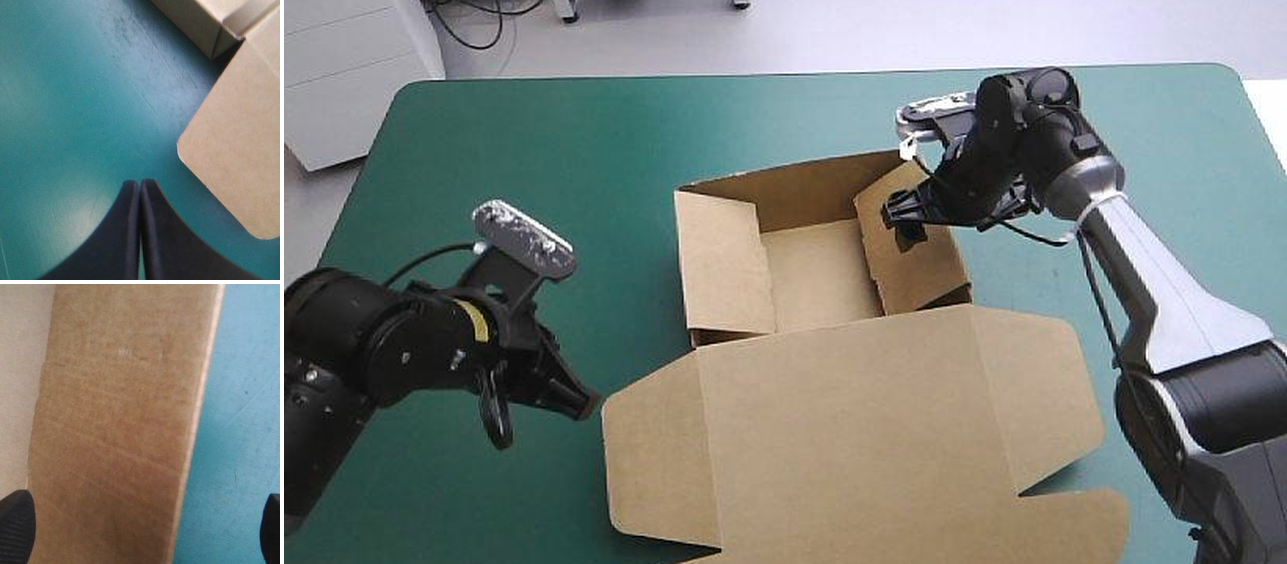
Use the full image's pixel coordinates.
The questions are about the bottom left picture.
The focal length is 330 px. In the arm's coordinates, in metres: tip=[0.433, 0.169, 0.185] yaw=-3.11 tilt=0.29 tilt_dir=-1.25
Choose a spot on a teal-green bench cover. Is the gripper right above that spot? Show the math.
Teal-green bench cover: pixel (279, 391)
Going straight down, the gripper lands at: (159, 465)
Gap right in the image: about 0.075 m
Gap up in the image: about 0.051 m
Image right, in the arm's axes = (cos(yaw), sin(yaw)) = (cos(-3.11), sin(-3.11)) = (-1.000, -0.032)
Image up, in the arm's axes = (-sin(yaw), cos(yaw)) = (0.032, -1.000)
Move = gap right * image right + gap up * image up = 0.075 * (-1.000, -0.032) + 0.051 * (0.032, -1.000) = (-0.073, -0.053) m
Target = tip + move = (0.433, 0.169) + (-0.073, -0.053) = (0.360, 0.116) m
Length of the move = sqrt((-0.073)^2 + (-0.053)^2) = 0.090 m
Lined up (within 0.02 m)? 0.090 >= 0.02, so no
